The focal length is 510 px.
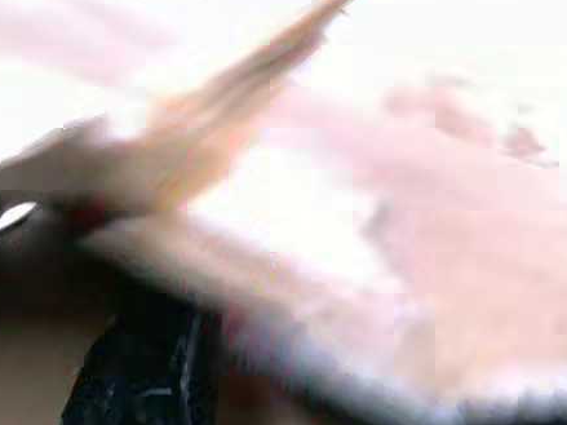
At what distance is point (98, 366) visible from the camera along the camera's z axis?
2.52 inches

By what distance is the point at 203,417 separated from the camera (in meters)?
0.071

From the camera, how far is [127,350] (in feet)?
0.213

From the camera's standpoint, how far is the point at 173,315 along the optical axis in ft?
0.227

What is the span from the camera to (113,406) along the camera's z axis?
60 mm

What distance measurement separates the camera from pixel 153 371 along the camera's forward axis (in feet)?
0.208

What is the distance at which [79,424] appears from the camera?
5.9 centimetres

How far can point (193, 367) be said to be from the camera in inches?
2.64
